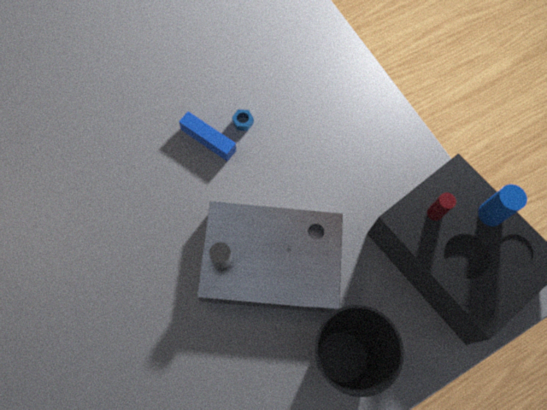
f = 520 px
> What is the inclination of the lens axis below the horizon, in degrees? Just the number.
70
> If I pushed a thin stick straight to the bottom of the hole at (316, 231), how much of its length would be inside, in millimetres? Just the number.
18
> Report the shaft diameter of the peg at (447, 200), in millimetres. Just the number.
19
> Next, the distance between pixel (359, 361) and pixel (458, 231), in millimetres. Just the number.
191
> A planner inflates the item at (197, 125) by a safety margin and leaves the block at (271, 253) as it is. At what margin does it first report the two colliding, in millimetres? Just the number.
70
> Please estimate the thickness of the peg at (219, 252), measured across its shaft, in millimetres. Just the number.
24
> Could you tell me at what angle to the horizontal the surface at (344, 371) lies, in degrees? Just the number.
0
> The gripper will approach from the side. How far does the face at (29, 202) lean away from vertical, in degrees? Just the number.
90
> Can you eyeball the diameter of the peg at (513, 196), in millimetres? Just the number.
30
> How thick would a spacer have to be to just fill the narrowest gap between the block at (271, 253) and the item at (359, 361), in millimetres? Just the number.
16
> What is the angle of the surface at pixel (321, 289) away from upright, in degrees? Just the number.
90
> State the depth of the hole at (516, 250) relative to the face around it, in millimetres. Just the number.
3
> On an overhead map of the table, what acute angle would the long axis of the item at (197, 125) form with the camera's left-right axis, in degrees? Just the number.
36
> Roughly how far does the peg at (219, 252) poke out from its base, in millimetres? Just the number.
27
